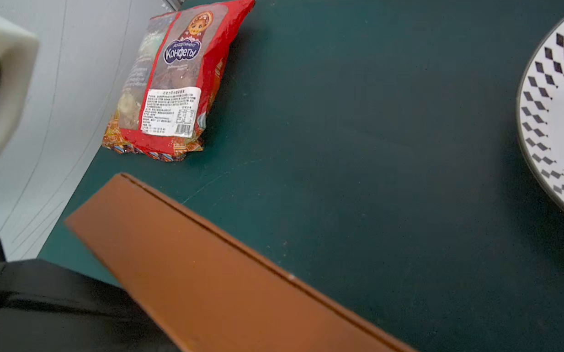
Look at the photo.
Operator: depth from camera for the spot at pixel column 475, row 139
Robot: Approximately 11.1 inches
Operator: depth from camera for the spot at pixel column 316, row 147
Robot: Approximately 13.6 inches
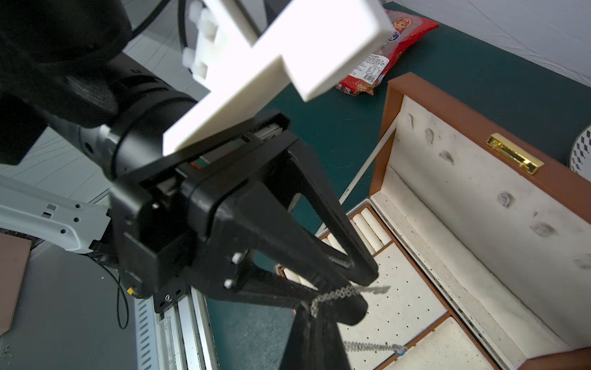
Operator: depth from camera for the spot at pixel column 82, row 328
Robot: Approximately 19.5 inches
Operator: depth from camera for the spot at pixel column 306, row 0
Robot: Approximately 2.4 inches
